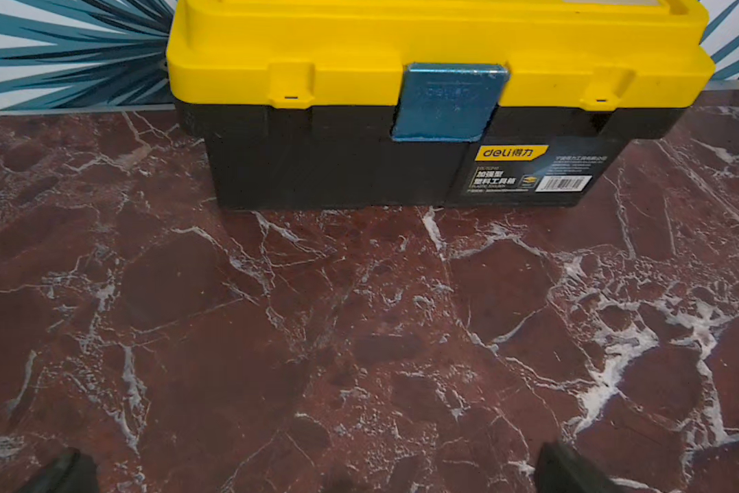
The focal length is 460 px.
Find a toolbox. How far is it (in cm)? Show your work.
Position in the image: (404, 58)
Edges: (167, 53), (711, 73)
Span in the image = √((711 − 167)² + (73 − 53)²) = 544 px
Physical span ≈ 34.6 cm
Depth = focal length × physical span / span in the image = 460 × 34.6 / 544 = 29.3 cm
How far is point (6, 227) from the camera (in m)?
0.382
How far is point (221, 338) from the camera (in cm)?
33.7
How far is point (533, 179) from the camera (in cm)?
38.6
